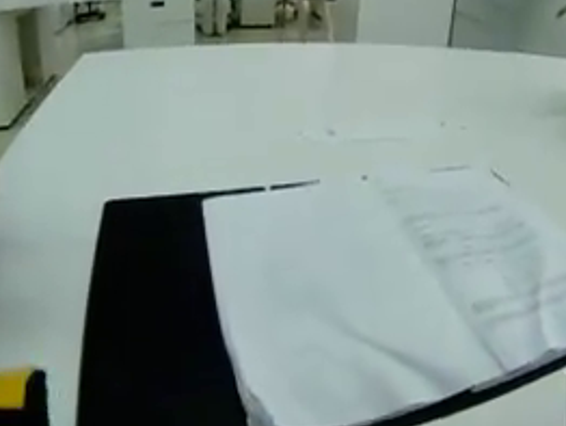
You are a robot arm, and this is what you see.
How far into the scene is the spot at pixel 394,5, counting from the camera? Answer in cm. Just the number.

271.3

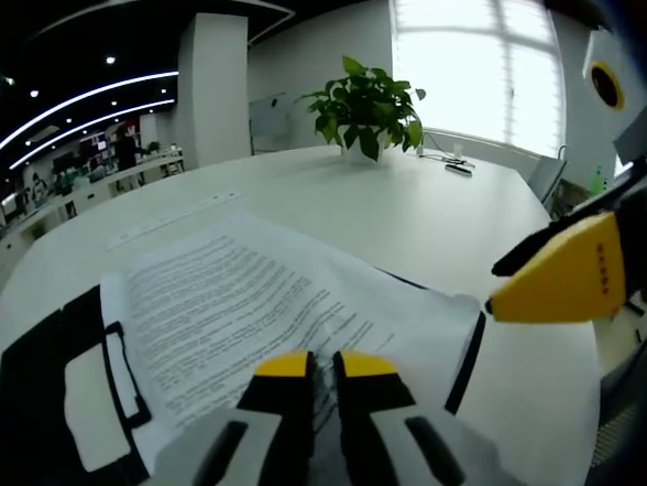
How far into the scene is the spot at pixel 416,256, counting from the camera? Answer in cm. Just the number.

22.6

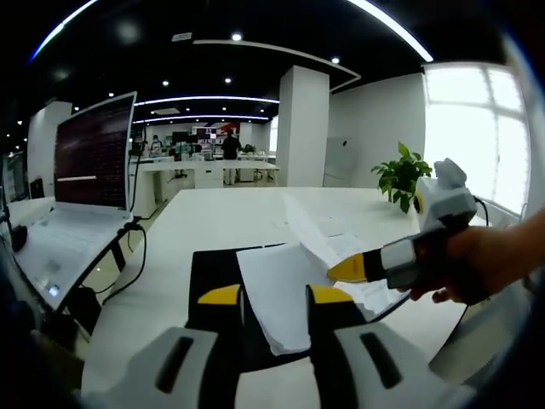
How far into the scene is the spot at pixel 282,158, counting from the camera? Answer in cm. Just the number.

307.4

